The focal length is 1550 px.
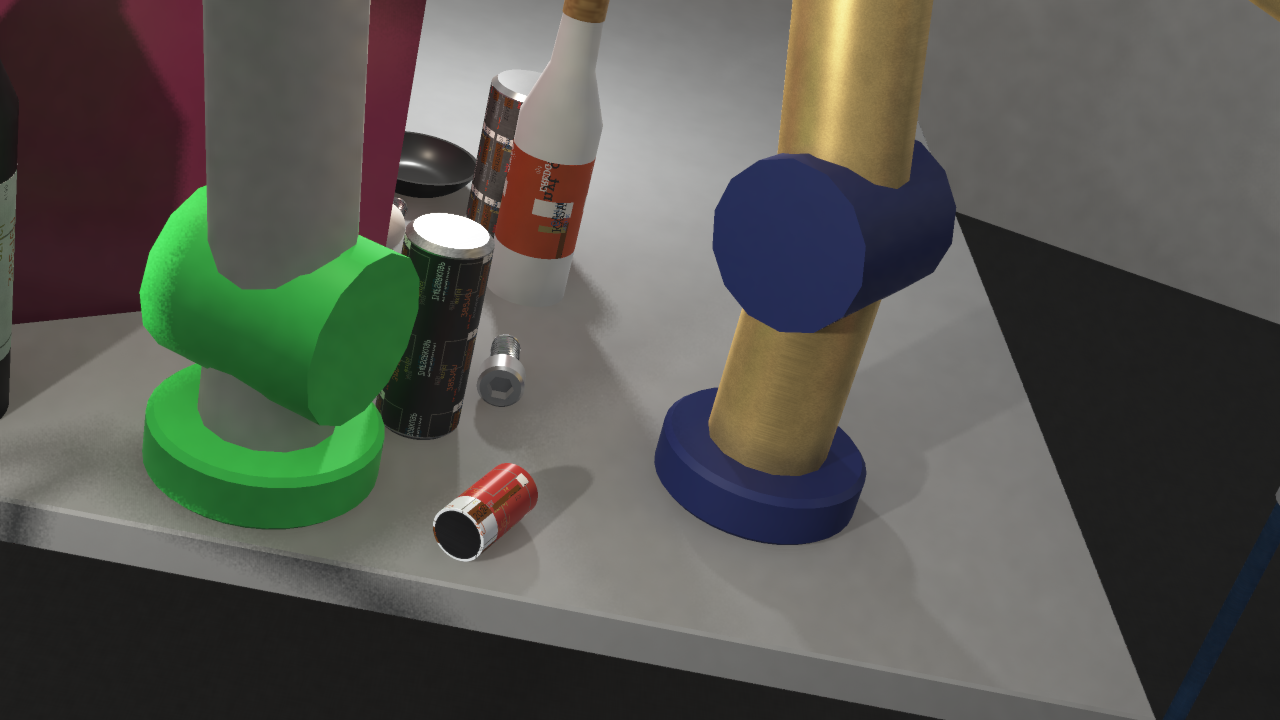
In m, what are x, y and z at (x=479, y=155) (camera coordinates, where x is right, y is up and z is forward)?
(-0.125, 0.159, 1.203)

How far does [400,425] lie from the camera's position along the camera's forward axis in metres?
0.945

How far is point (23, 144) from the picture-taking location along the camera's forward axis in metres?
0.904

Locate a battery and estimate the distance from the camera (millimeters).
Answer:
(485, 512), 853 millimeters

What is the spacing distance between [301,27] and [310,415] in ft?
0.694

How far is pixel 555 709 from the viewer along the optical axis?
6.846ft

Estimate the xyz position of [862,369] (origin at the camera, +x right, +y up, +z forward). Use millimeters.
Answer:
(169, -7, 1171)

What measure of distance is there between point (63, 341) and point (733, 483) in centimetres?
42.3

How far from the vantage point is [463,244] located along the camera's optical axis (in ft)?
2.940

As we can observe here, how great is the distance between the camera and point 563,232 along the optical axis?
111.3cm

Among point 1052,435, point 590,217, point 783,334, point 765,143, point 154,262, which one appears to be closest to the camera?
point 154,262

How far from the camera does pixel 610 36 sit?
5.669ft

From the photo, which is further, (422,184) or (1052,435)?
(1052,435)

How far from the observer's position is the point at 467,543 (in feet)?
2.795

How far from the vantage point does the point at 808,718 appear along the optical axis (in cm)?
218.9

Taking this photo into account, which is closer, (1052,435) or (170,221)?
(170,221)

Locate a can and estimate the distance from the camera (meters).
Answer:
(439,326), 0.910 meters

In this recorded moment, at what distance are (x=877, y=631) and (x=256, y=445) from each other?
14.45 inches

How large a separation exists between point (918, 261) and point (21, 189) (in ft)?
1.743
